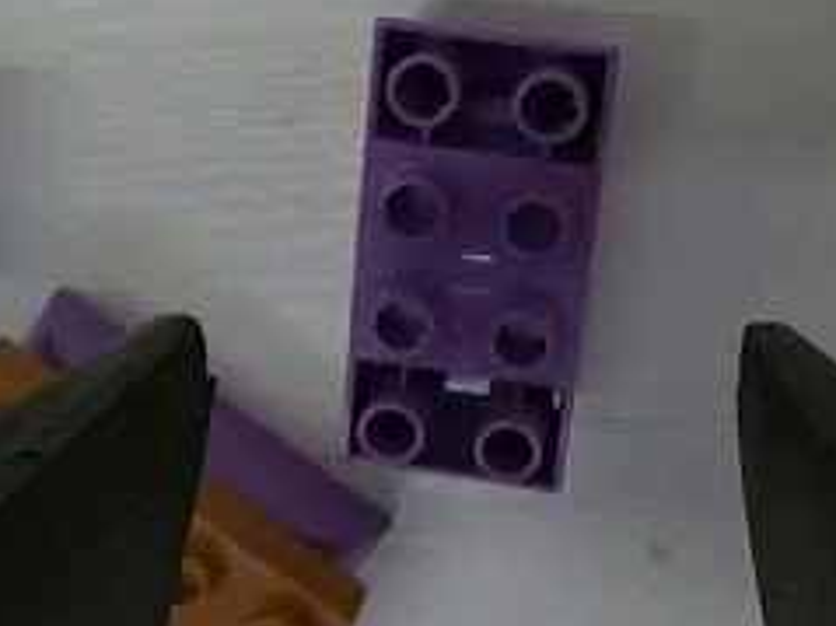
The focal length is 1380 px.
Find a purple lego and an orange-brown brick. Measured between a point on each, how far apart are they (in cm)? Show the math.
Purple lego: at (484, 124), depth ≈ 17.8 cm
Orange-brown brick: at (260, 613), depth ≈ 18.8 cm
Offset in the image plane ≈ 7.3 cm
Depth offset = 18.8 − 17.8 = 1.0 cm
Distance = √(offset in the image plane² + depth offset²) = √(7.3² + 1.0²) = 7.4 cm
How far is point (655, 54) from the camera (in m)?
0.191
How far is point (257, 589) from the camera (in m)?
0.188
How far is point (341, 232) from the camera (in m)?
0.203
